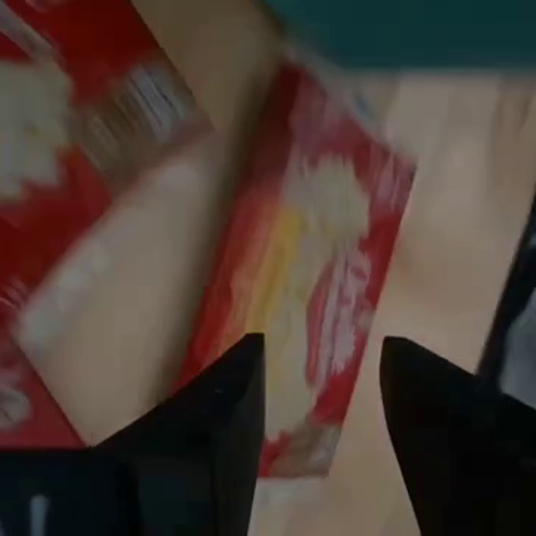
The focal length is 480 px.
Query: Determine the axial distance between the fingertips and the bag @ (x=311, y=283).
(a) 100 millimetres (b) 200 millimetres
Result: a
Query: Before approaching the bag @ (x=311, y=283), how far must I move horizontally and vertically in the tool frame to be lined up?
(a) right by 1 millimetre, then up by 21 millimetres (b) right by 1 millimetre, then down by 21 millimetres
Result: b
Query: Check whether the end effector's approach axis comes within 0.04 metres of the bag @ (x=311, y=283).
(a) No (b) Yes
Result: b
